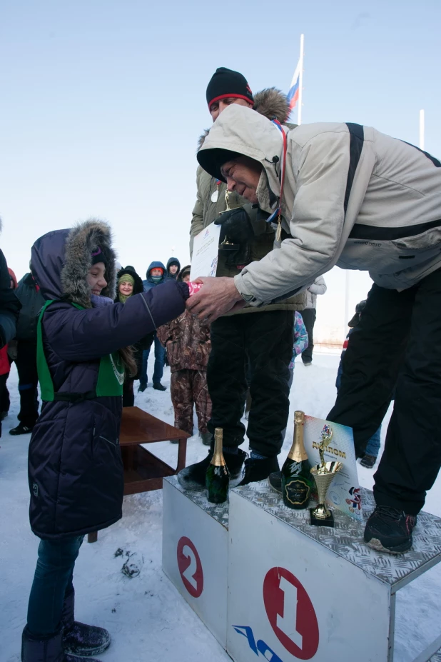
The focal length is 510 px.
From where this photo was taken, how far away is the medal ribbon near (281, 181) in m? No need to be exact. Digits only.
1.5
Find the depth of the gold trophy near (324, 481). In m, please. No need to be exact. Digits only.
1.5
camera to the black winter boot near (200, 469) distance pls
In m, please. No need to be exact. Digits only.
2.0
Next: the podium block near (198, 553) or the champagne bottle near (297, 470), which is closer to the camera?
champagne bottle
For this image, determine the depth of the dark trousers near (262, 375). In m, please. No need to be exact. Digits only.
2.0
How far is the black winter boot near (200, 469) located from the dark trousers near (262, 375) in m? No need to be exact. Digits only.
0.5
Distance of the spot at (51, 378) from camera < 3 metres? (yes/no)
Yes
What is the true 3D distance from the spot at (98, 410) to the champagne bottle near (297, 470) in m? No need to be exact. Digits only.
0.6
